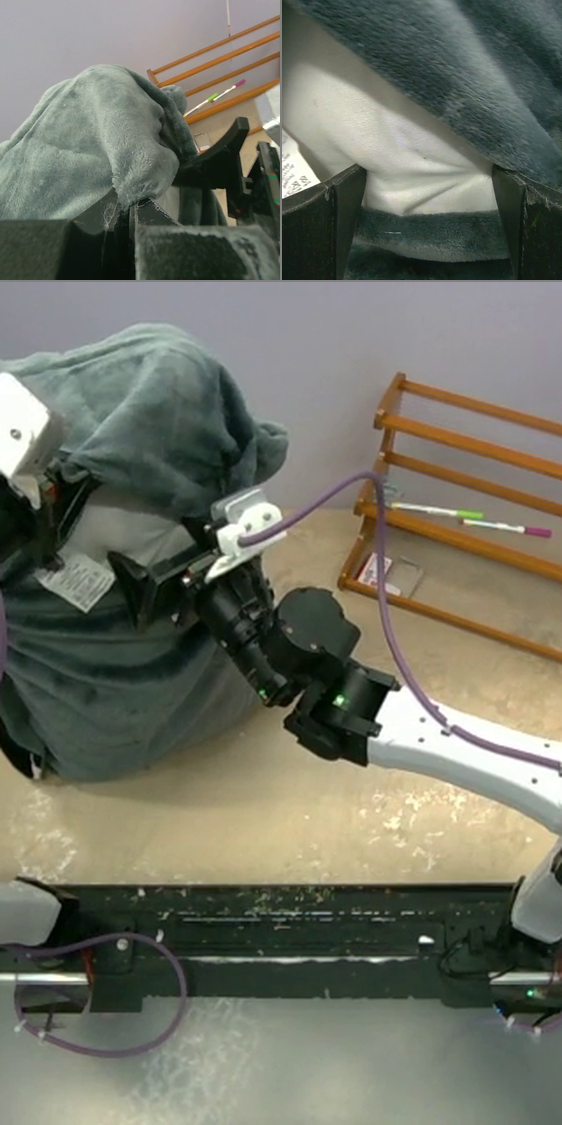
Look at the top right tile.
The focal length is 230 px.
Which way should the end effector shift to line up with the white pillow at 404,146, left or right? Left, that's it.
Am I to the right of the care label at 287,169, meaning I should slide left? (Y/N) Y
